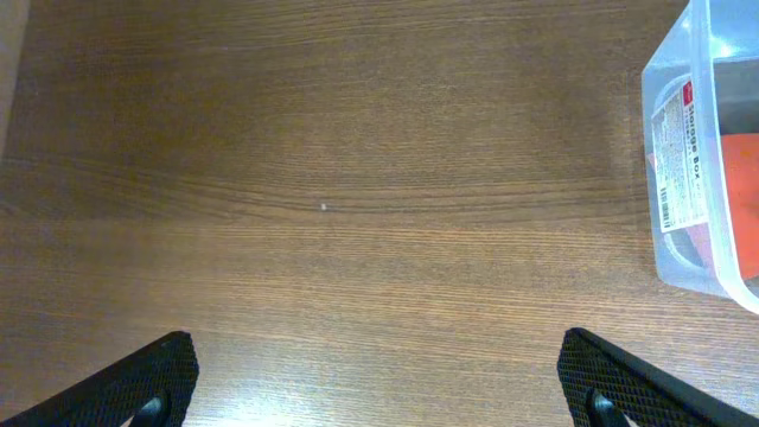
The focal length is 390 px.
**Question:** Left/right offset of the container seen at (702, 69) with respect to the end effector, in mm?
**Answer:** Right by 165 millimetres

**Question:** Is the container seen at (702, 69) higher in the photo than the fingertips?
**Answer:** Yes

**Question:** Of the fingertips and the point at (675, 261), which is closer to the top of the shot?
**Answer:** The point at (675, 261)

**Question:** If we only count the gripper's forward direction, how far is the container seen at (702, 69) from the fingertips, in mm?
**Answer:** 136 millimetres

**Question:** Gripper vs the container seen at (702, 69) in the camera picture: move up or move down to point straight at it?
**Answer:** Up

